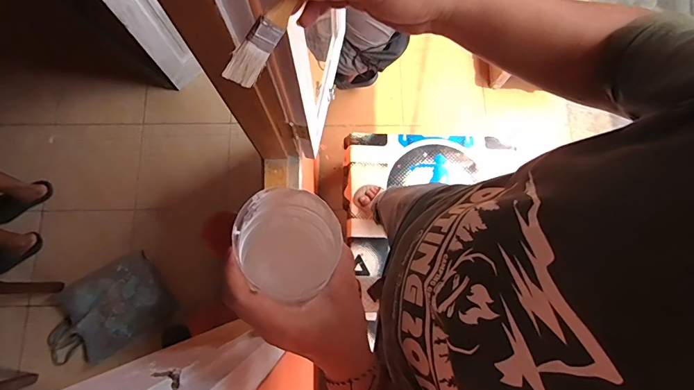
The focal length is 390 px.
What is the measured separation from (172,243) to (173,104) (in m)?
0.631

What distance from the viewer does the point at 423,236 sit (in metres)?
0.378

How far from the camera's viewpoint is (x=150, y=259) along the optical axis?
1.594 metres

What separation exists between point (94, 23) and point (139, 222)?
0.824m

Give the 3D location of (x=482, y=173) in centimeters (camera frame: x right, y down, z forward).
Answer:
(47.4, -7.6, 134.6)

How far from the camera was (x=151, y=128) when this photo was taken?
1751 millimetres

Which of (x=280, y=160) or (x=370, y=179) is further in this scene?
(x=370, y=179)

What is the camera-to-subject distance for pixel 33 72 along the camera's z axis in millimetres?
1752

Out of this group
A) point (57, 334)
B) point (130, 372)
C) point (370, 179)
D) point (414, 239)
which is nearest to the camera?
point (130, 372)

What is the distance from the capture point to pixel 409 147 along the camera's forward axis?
135.4cm

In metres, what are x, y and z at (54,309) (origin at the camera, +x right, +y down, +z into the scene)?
(-1.192, 0.465, 1.570)

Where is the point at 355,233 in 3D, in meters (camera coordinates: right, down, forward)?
(0.029, 0.129, 1.294)

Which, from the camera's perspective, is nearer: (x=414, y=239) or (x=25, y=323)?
(x=414, y=239)

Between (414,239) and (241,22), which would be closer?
(414,239)

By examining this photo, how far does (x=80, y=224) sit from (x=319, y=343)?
1756mm

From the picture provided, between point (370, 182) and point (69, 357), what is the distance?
1.375m

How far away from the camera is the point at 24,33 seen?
1644 mm

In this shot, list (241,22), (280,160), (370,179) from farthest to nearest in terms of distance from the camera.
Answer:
1. (370,179)
2. (280,160)
3. (241,22)

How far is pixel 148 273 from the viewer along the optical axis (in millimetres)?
1576

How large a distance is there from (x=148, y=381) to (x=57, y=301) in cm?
162.3

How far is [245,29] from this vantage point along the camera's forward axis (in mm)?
488

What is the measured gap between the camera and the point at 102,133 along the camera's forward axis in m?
1.739

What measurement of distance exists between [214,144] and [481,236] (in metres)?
1.579
